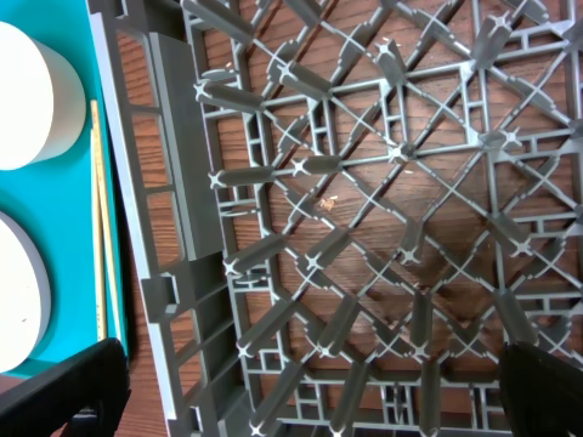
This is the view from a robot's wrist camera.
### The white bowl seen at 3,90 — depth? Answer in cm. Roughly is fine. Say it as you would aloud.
Thirty-four centimetres

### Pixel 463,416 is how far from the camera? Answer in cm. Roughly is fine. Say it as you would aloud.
Twenty-nine centimetres

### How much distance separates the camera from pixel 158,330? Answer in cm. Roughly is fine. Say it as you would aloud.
Twenty-five centimetres

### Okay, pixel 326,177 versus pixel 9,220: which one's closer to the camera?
Pixel 326,177

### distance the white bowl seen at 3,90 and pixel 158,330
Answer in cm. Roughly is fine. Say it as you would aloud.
Twenty-five centimetres

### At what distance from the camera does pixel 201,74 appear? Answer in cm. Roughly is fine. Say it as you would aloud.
Thirty-one centimetres

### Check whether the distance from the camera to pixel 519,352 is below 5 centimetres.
No

